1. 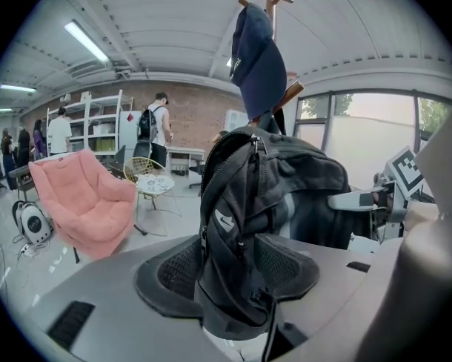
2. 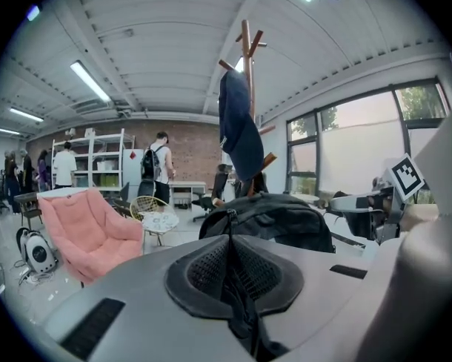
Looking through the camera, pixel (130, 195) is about 2.15m away.
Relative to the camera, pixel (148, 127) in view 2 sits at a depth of 2.64m.
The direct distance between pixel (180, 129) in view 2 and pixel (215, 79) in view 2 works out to 1.76m.
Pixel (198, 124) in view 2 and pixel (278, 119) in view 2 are 2.34m apart.
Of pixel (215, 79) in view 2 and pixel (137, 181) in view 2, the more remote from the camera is pixel (137, 181) in view 2.
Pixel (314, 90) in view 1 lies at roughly 1.71m from the camera.
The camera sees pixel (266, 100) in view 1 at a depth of 0.16m.
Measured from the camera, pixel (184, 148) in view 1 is 2.82m away.
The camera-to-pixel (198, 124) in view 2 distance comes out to 3.08m.
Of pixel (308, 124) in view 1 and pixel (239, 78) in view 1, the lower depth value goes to pixel (239, 78) in view 1.
